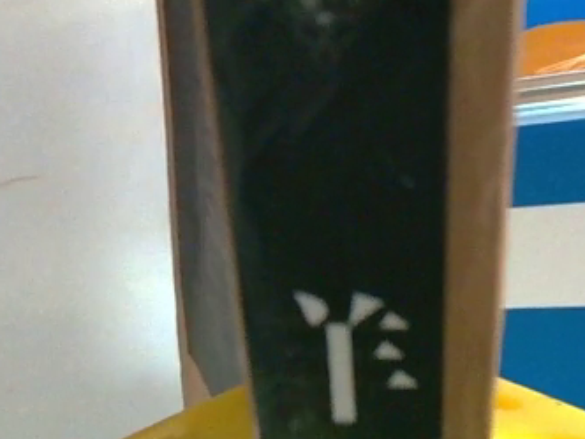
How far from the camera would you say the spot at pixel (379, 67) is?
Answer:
About 1.8 in
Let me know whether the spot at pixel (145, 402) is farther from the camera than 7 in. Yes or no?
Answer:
Yes
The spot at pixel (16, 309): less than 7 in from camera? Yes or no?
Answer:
No
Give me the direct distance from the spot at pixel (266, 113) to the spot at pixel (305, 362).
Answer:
About 0.8 in
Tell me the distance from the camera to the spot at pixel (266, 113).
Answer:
About 1.9 in
